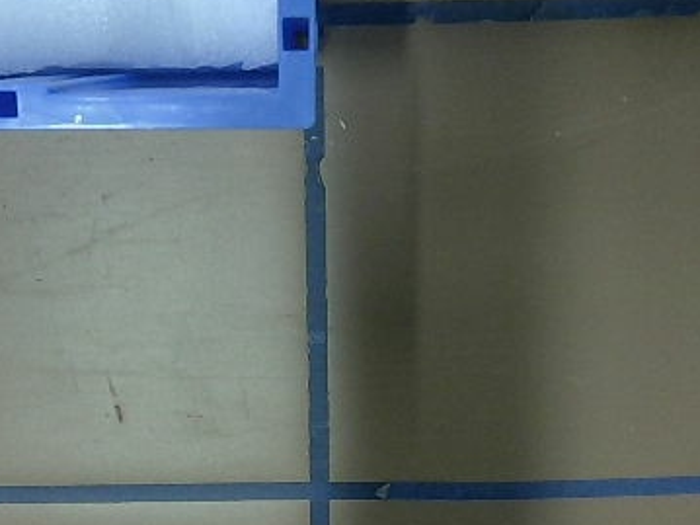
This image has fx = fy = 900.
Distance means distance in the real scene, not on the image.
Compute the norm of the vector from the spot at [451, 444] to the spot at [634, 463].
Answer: 94 mm
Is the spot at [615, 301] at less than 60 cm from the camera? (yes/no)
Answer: yes
